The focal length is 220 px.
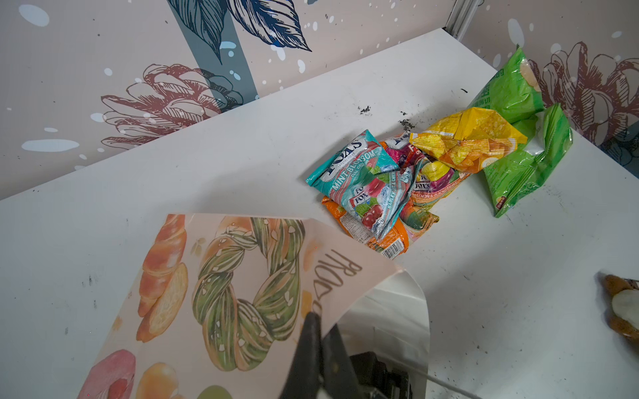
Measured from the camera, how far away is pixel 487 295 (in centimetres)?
31.7

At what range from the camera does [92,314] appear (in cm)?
31.6

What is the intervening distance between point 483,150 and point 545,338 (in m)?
0.245

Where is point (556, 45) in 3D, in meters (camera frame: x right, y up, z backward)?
(0.492, 0.288, -0.464)

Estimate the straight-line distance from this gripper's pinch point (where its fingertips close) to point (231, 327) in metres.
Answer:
0.059

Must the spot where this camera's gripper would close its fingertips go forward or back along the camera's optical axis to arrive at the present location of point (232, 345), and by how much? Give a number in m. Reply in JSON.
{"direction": "forward", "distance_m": 0.024}

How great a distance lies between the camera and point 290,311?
0.374ft

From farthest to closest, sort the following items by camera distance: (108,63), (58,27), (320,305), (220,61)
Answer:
(220,61) → (108,63) → (58,27) → (320,305)

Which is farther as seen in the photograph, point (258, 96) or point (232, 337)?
point (258, 96)

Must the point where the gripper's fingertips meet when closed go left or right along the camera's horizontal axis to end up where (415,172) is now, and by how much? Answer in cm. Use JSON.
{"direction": "right", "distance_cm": 14.4}

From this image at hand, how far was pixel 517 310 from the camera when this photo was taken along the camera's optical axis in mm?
309

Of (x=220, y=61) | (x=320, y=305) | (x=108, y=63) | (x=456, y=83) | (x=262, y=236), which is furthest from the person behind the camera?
(x=456, y=83)

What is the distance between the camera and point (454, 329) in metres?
0.301

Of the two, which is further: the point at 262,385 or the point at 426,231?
the point at 426,231

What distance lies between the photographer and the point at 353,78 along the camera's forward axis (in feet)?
1.695

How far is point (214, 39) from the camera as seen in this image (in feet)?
1.289

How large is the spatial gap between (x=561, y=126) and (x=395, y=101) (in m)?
0.267

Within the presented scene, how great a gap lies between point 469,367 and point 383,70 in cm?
53.7

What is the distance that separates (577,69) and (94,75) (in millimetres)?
880

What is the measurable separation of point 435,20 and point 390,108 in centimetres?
32.5

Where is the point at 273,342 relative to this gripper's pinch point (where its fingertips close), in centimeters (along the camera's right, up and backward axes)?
(-2.2, -1.8, -1.7)

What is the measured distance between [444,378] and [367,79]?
0.518 meters

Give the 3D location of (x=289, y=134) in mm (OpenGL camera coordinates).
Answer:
(-58, 112, -449)

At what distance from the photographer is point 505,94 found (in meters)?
0.326

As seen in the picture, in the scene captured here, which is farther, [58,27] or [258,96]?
[258,96]

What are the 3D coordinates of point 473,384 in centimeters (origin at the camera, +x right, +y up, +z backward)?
(19.0, -21.8, -27.5)

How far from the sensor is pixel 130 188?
402 millimetres
